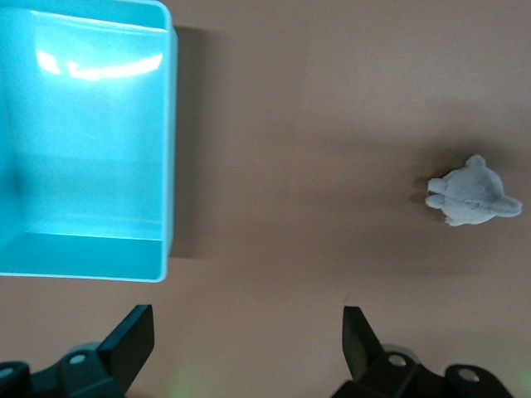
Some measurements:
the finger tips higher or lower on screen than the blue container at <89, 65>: lower
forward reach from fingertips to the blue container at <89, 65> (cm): 27.0
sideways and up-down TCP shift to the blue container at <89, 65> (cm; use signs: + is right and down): -22.3, -21.7
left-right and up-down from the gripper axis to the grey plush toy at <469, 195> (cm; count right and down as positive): 30.6, -4.6
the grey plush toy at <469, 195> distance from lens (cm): 47.0
